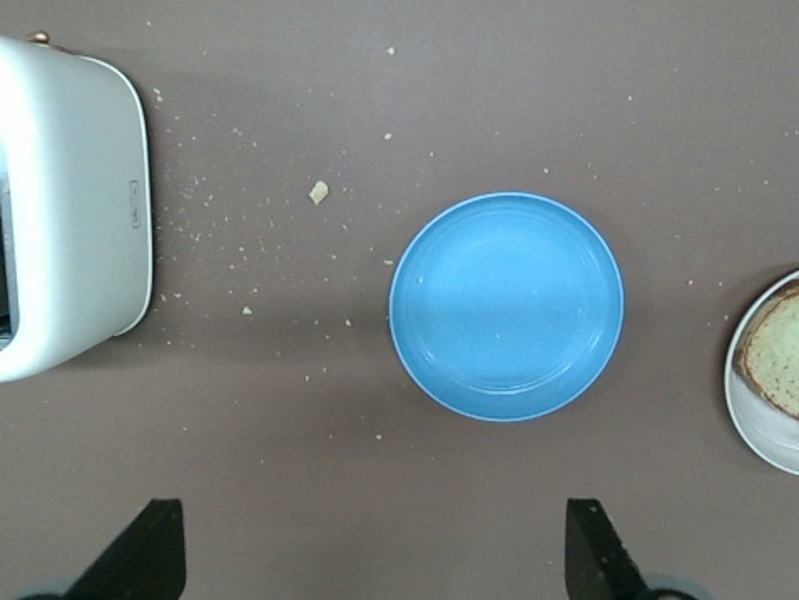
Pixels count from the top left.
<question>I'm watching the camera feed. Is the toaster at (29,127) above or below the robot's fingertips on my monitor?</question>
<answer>above</answer>
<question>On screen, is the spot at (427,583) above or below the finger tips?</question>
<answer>below</answer>
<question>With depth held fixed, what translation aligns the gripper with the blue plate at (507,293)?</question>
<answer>right: 87 mm, then up: 5 mm</answer>
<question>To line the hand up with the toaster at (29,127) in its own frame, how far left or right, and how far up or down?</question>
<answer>left: 224 mm, then up: 126 mm</answer>
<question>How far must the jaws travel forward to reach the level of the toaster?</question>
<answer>234 mm</answer>
